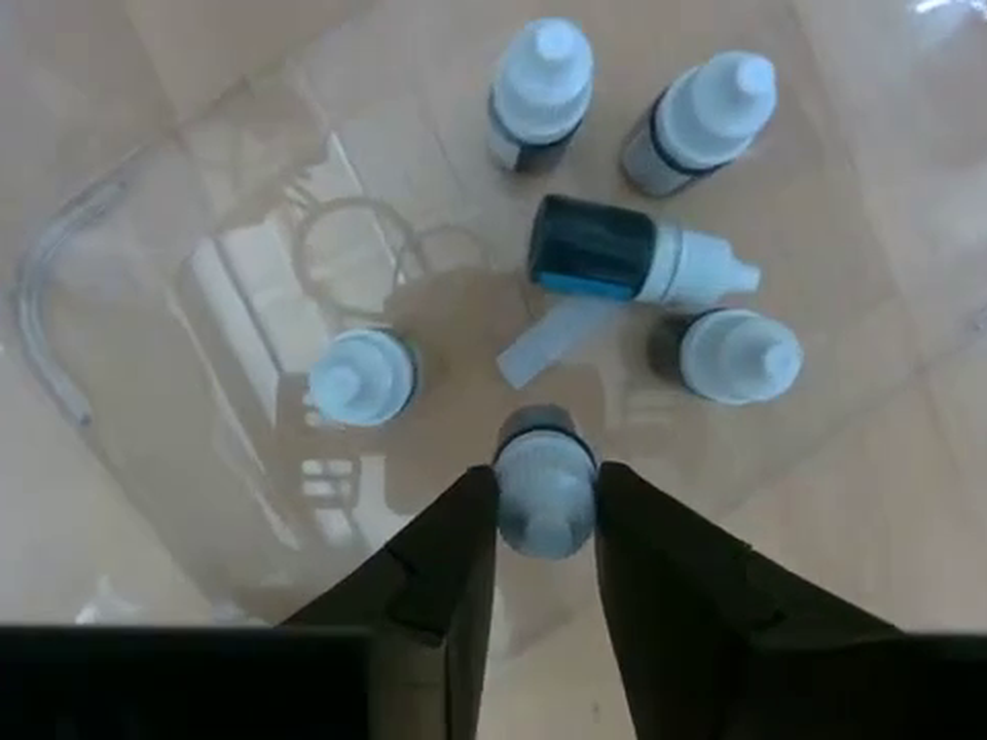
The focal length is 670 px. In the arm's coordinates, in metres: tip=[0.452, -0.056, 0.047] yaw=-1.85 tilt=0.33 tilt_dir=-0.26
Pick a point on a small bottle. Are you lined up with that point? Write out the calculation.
Small bottle: at (543, 494)
Spot straight below the gripper: (550, 494)
Gap right in the image: about -0.002 m
Gap up in the image: about 0.004 m
Image right, in the arm's axes = (cos(yaw), sin(yaw)) = (cos(-1.85), sin(-1.85)) = (-0.276, -0.961)
Image up, in the arm's axes = (-sin(yaw), cos(yaw)) = (0.961, -0.276)
Move = gap right * image right + gap up * image up = -0.002 * (-0.276, -0.961) + 0.004 * (0.961, -0.276) = (0.004, 0.001) m
New position = tip + move = (0.452, -0.056) + (0.004, 0.001) = (0.456, -0.055) m
Length of the move = sqrt(0.004^2 + 0.001^2) = 0.004 m
Lined up (within 0.02 m)? 0.004 < 0.02, so yes
